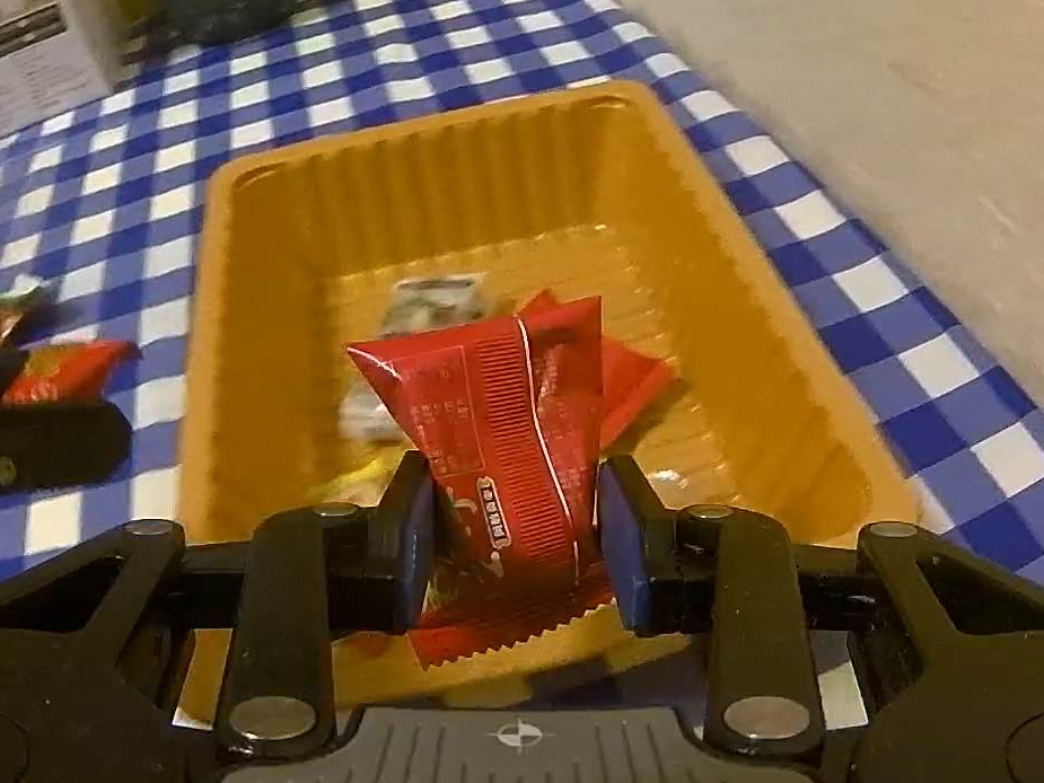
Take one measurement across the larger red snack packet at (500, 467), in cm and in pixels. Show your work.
Real span ≈ 5.4 cm
Edges: (472, 324), (533, 635)
Apparent span = √((533 − 472)² + (635 − 324)²) = 317 px
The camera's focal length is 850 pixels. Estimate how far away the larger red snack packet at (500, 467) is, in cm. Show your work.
Depth = focal length × real span ÷ apparent span = 850 × 5.4 ÷ 317 = 14.5 cm
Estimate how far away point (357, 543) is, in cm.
9.7
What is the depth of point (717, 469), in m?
0.30
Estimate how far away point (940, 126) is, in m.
0.33
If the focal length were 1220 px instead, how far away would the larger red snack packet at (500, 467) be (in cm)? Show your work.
Depth = focal length × real span ÷ apparent span = 1220 × 5.4 ÷ 317 = 20.8 cm
